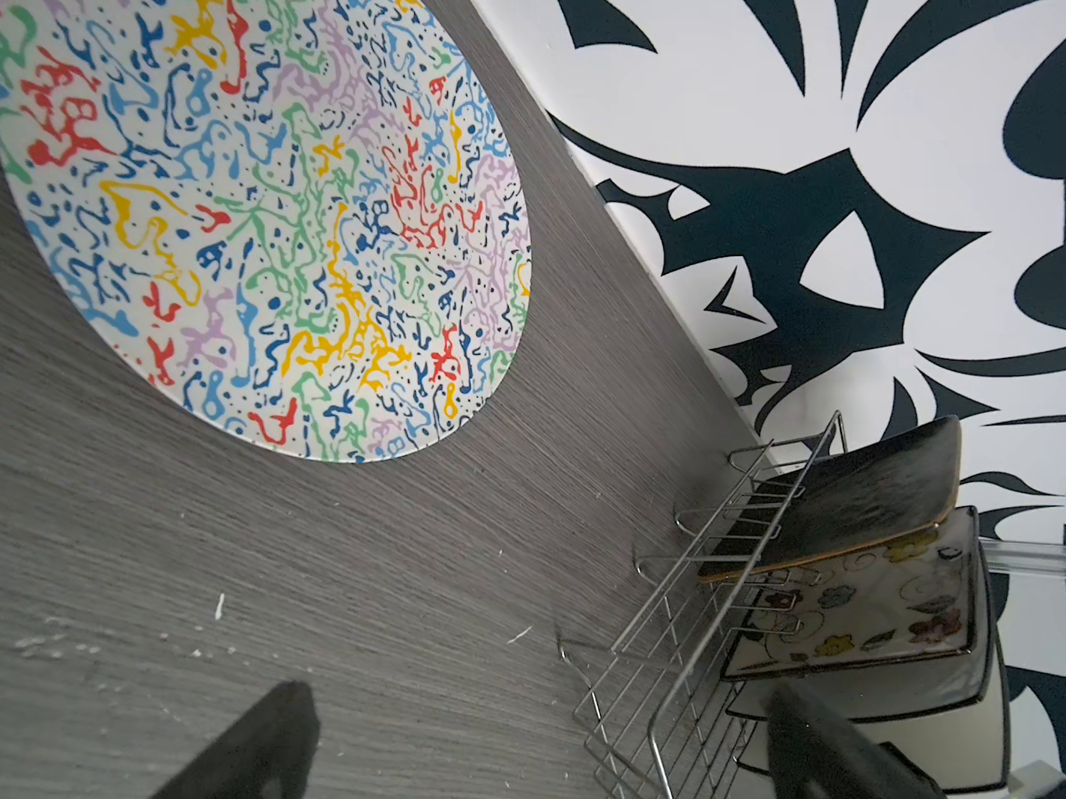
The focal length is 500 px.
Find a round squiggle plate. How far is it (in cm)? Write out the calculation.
Pixel: (258, 166)
Endpoints: (28, 228), (527, 228)
Span in the image = 527 - 28 = 499 px
True span ≈ 24.9 cm
Depth = focal length * true span / span in the image = 500 * 24.9 / 499 = 24.9 cm
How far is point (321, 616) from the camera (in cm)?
24.5
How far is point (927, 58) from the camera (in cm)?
32.1
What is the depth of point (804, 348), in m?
0.56
